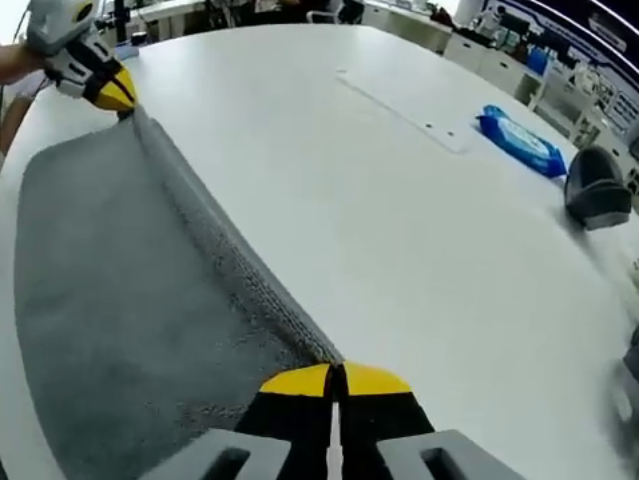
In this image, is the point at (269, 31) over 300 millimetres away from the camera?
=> Yes.
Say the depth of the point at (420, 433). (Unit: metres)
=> 0.060 metres.
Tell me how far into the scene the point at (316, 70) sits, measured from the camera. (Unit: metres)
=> 0.426 metres.
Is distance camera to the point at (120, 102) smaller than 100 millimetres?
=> No.
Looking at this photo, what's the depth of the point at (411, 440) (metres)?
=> 0.056 metres.
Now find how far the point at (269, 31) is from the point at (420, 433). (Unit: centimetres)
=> 86.3 centimetres.
